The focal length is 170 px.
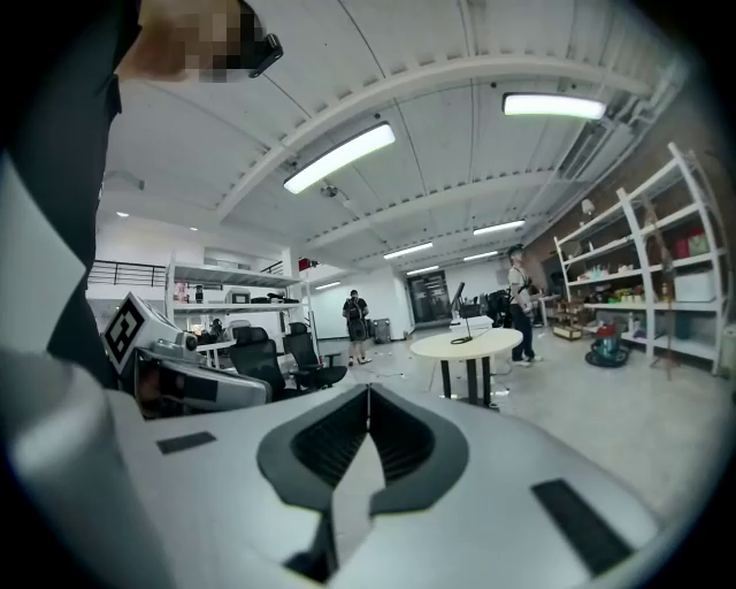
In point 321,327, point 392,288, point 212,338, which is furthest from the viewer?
point 321,327

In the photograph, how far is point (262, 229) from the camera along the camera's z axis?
2642 millimetres

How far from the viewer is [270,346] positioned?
65.91 inches

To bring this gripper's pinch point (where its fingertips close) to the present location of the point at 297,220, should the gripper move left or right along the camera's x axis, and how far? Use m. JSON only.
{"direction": "left", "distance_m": 1.287}

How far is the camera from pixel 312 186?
2.034 m

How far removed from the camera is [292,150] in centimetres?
120.4

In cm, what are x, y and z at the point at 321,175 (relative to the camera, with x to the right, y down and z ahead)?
(-48.4, -122.2, 144.4)

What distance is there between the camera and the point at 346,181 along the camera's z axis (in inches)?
80.91

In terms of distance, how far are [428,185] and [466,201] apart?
1.048m

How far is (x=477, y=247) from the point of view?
5181mm

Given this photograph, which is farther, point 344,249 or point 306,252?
point 344,249

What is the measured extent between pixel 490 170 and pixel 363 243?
10.019 ft

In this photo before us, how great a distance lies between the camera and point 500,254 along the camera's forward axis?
5.095m

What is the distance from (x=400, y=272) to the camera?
5.899 metres

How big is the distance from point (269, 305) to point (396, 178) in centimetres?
250.0

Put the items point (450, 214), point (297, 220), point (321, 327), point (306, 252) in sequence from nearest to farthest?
point (297, 220)
point (450, 214)
point (306, 252)
point (321, 327)

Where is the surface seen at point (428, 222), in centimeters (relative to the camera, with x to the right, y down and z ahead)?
(128.7, -171.8, 354.3)

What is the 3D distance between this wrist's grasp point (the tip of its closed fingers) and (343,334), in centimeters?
604.7

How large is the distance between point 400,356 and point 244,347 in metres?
3.375

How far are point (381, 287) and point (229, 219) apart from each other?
14.474ft

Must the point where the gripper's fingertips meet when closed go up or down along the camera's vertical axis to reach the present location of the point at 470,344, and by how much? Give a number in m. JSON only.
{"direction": "down", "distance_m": 0.302}

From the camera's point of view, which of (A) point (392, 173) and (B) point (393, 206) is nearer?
(A) point (392, 173)

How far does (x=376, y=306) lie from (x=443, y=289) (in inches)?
98.10

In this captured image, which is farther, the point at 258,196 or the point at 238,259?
the point at 238,259

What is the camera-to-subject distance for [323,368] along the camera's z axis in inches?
88.74

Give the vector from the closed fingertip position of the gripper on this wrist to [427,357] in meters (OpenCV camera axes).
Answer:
(0.420, 0.369, 1.084)

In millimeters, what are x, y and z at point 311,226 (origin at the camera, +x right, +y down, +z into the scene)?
(-1129, -1393, 3015)
